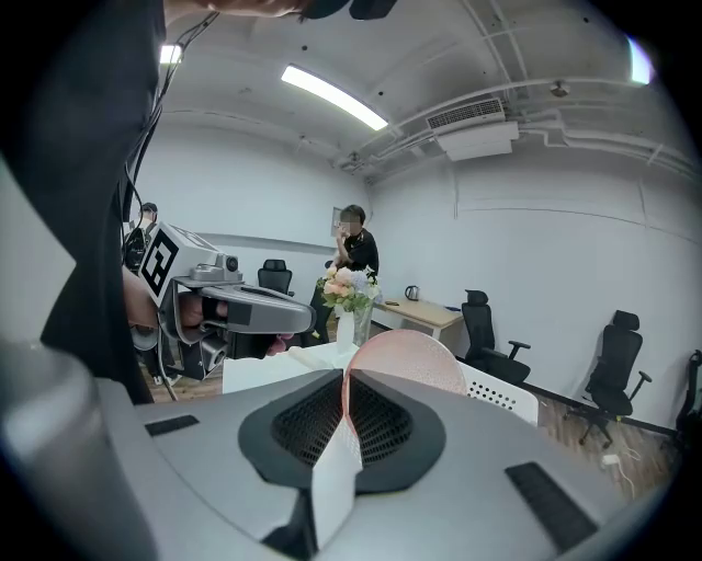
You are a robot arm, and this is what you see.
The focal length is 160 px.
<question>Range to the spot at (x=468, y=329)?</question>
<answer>56.0 inches</answer>
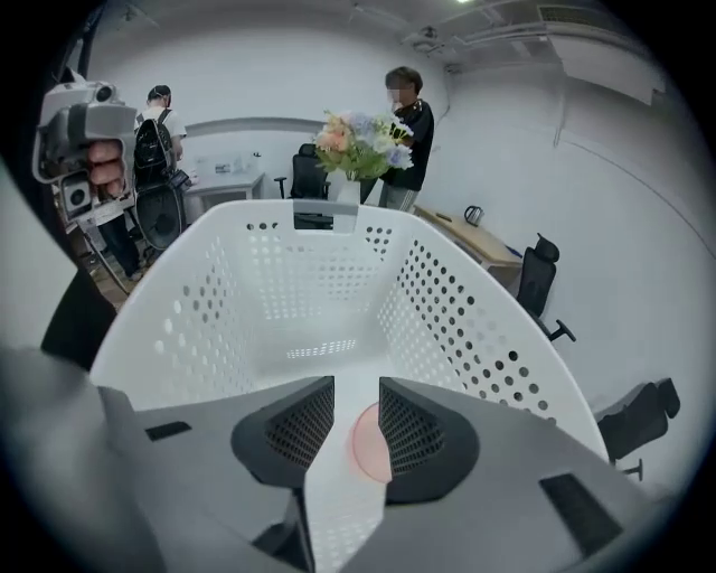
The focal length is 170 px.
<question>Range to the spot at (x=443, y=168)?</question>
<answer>82.6 inches</answer>
